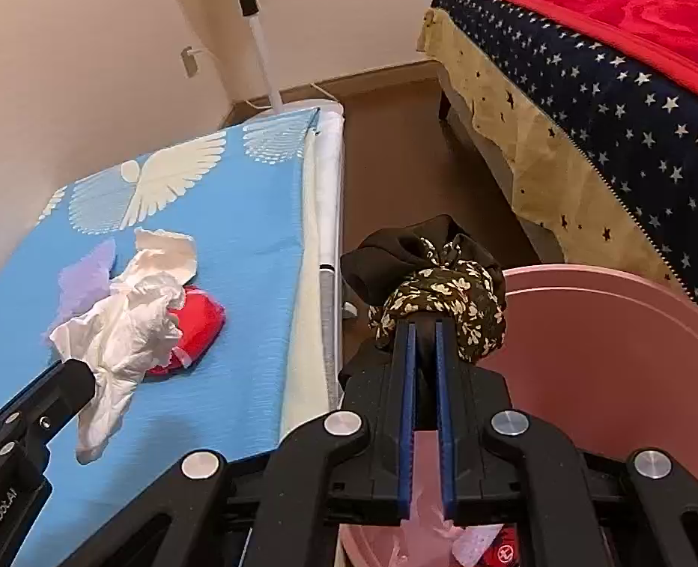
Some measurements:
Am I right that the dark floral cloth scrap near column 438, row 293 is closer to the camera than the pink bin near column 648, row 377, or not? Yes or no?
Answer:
Yes.
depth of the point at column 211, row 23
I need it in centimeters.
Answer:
135 cm.
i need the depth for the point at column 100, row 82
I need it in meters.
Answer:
0.78 m.
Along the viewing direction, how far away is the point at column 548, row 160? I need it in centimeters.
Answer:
43 cm.
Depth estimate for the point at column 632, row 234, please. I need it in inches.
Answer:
12 in.
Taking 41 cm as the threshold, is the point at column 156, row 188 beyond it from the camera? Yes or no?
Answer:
Yes.
